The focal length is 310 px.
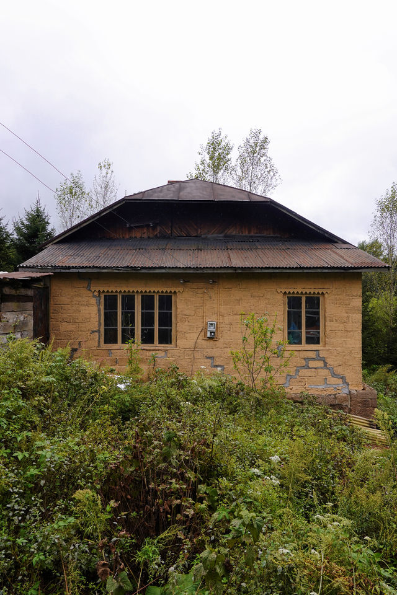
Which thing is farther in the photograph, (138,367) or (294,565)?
(138,367)

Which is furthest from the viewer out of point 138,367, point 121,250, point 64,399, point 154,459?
point 121,250

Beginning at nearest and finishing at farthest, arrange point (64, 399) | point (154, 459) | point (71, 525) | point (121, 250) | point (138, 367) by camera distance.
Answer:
point (71, 525) < point (154, 459) < point (64, 399) < point (138, 367) < point (121, 250)

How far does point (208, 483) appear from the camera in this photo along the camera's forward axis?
321cm

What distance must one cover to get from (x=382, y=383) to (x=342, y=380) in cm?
460

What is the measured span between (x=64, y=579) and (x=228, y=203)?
8.46 metres

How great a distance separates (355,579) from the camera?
2.13m

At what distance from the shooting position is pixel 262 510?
290 cm

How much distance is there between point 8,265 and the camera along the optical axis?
47.5 feet

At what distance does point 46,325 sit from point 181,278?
143 inches

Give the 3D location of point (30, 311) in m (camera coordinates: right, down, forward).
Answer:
(-3.90, 0.32, 7.19)

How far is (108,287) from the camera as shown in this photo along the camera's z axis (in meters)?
7.98

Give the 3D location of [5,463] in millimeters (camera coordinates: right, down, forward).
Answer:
(-1870, 1611, 3008)

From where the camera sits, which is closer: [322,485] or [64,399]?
[322,485]

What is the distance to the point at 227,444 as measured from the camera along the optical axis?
3.79m

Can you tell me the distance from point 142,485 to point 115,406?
2.25m

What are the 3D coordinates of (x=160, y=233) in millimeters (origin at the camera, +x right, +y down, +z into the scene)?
(-1134, -1908, 9203)

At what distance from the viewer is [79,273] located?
7984mm

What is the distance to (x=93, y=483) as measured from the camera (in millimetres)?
2908

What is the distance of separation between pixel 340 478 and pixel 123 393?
3432 millimetres

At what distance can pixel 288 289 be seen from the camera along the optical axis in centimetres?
786

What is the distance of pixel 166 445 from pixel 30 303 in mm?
5656

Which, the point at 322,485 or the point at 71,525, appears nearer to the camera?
the point at 71,525
